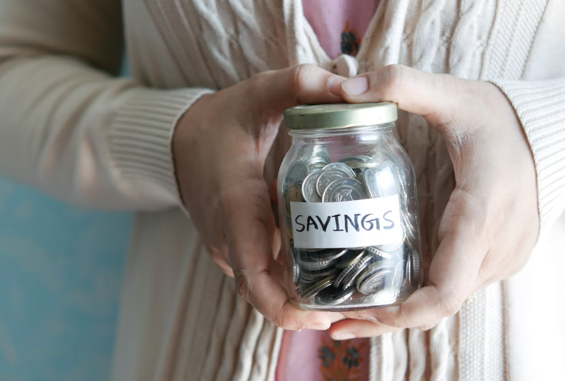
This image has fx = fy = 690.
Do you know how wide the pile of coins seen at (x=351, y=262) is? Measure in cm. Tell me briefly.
Approximately 6.6 cm.

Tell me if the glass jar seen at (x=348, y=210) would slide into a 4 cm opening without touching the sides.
no

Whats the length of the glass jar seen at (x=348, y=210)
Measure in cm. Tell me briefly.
Around 11.0 cm long.

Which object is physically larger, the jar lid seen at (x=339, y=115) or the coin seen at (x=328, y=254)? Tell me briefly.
Probably the jar lid.

